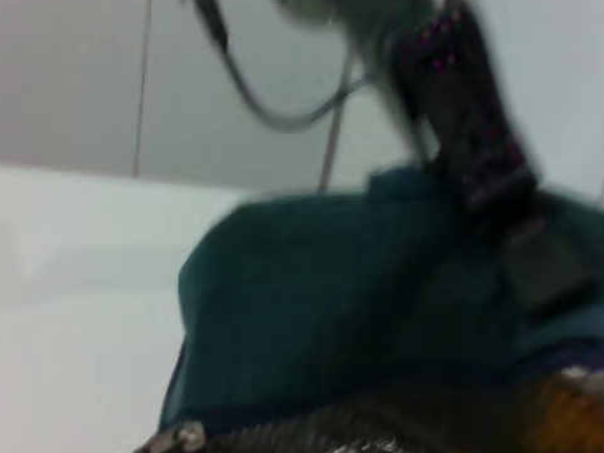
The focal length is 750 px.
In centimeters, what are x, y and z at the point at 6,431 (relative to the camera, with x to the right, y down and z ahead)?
(-14.5, 10.1, 38.2)

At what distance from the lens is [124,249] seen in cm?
56.0

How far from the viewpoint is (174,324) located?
49.2 cm

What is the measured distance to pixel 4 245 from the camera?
1.738 ft

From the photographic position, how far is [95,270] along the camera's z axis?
52.7 centimetres

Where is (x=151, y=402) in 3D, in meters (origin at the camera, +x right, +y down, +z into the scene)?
(-0.082, 0.097, 0.422)

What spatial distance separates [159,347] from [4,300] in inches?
3.94

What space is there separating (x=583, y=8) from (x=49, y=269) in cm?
46.5

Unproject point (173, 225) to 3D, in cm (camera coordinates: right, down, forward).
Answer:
(-10.3, -0.1, 60.9)

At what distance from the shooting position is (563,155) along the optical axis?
0.647 meters

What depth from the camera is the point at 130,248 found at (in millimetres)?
562

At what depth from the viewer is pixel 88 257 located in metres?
0.539

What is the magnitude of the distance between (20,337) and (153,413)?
9.6 centimetres

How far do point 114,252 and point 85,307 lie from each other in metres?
0.074

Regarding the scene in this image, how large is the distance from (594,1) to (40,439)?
51.8cm

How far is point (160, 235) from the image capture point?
0.589 meters

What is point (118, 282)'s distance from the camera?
1.706ft
